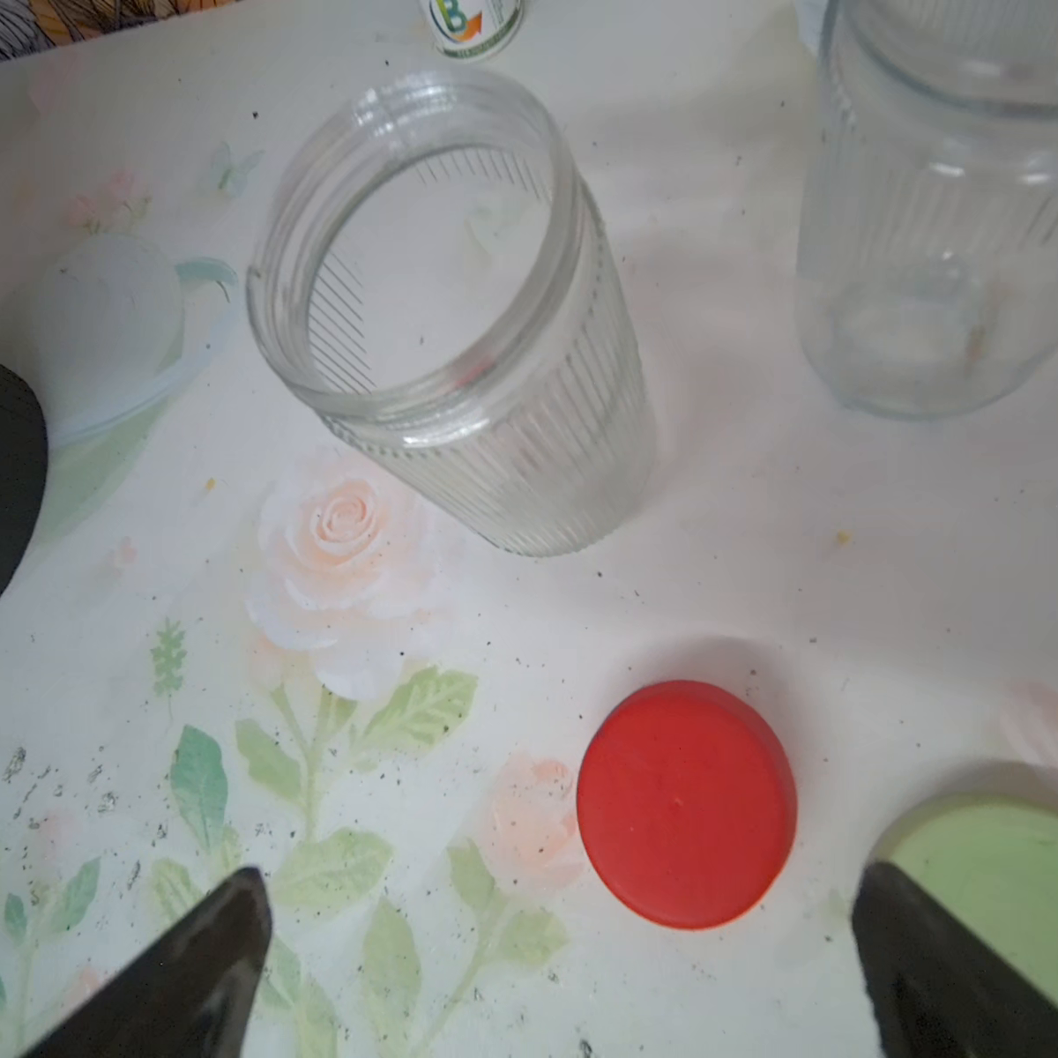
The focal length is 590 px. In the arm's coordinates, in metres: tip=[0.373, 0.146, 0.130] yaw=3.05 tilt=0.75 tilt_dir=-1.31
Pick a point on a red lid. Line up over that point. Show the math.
Red lid: at (689, 805)
Spot straight below the gripper: (661, 799)
Offset right in the picture ≈ 0.009 m
Offset up in the picture ≈ -0.001 m
Picture right, in the arm's axes = (cos(yaw), sin(yaw)) = (cos(3.05), sin(3.05)) = (-0.996, 0.091)
Picture up, in the arm's axes = (-sin(yaw), cos(yaw)) = (-0.091, -0.996)
Move = offset right × picture right + offset up × picture up = 0.009 × (-0.996, 0.091) + (-0.001) × (-0.091, -0.996) = (-0.009, 0.002) m
New position = tip + move = (0.373, 0.146) + (-0.009, 0.002) = (0.364, 0.148) m
Length of the move = √((-0.009)² + 0.002²) = 0.009 m
Lined up before moving (within 0.02 m)? 0.009 < 0.02, so yes
